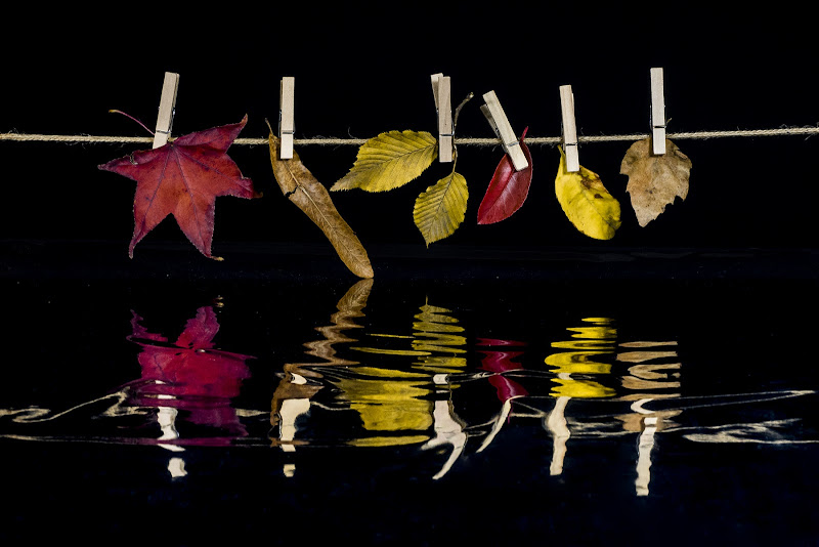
Now determine: the surface at <37, 442> or the brown dried leaf @ <318, 208>, which is farther from the camera?
Answer: the brown dried leaf @ <318, 208>
what is distance between the wooden clothespin @ <443, 115> and the brown dried leaf @ <318, 208>
Give it in m.
Answer: around 0.125 meters
From the camera's point of view, is the wooden clothespin @ <443, 115> or the surface at <772, 465> farther away?
Answer: the wooden clothespin @ <443, 115>
Along the viewing direction, how far away is the yellow elm leaf @ <390, 161>? Give it in m.
Answer: around 1.082 meters
Can you tell how far the surface at <262, 463> is from the camera? Give it in m.
Answer: around 0.777 meters
What's the distance from my viewpoint to the surface at <377, 414>? Give it in m.
Answer: around 0.844 meters
